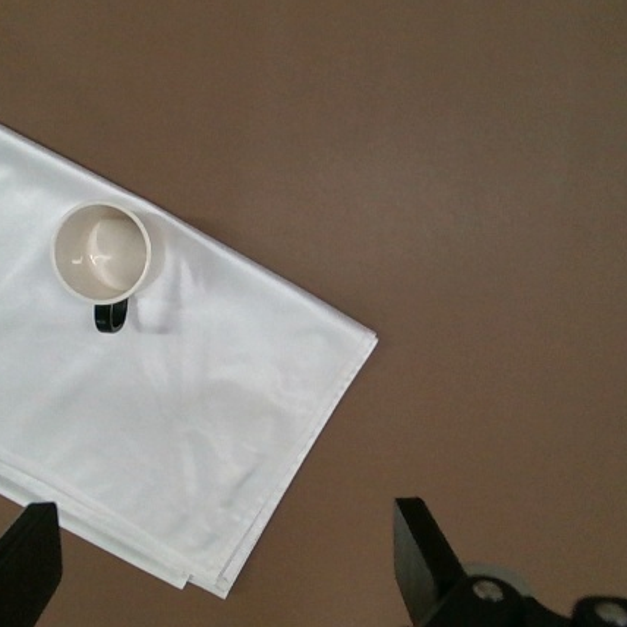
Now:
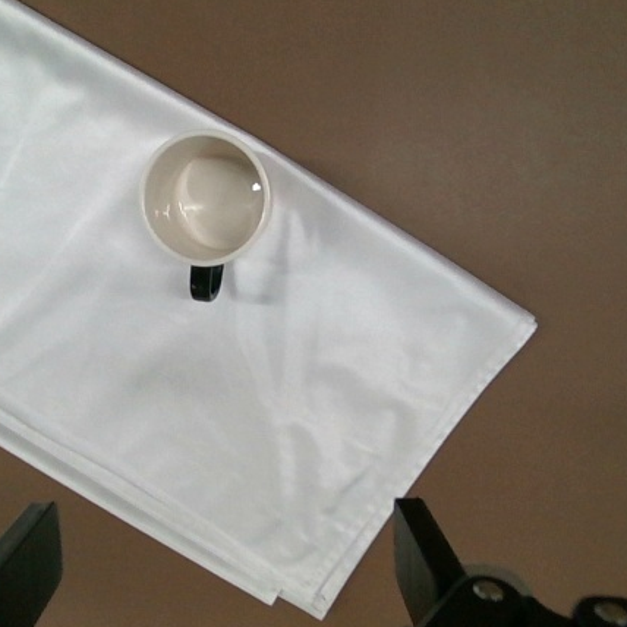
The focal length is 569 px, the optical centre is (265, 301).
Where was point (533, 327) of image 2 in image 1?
[375, 341]
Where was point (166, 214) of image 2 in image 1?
[78, 264]
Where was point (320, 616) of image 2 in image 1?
[223, 595]
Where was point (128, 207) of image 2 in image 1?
[49, 260]
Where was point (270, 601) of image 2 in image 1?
[181, 585]
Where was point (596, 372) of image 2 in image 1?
[430, 376]
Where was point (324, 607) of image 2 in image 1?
[226, 587]
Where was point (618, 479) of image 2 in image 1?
[456, 462]
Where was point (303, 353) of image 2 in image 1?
[197, 372]
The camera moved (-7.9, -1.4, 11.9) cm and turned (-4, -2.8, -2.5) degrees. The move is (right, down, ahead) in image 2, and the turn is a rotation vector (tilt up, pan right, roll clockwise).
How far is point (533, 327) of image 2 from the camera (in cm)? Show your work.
In image 1: (375, 341)
Lens distortion: small
With the camera's turn undone = (375, 341) rotated by (4, 2.8, 2.5) degrees = (403, 307)
Shift in x = 403 - 533 = -130 px
Pixels from centre = 403 - 265 = 138 px
Depth = (focal length * move right - pixels from centre * move ahead) / shift = (569 * (-7.9) - 138 * 11.9) / (-130) = (-4495.1 - 1642.2) / (-130) = -6137.3 / (-130) = 47.2 cm
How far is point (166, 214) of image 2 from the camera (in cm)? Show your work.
In image 1: (78, 264)
Lens distortion: small
With the camera's turn undone = (78, 264) rotated by (4, 2.8, 2.5) degrees = (110, 217)
Shift in x = 110 - 166 = -56 px
Pixels from centre = 110 - 265 = -155 px
Depth = (focal length * move right - pixels from centre * move ahead) / shift = (569 * (-7.9) - (-155) * 11.9) / (-56) = (-4495.1 - (-1844.5)) / (-56) = -2650.6 / (-56) = 47.3 cm
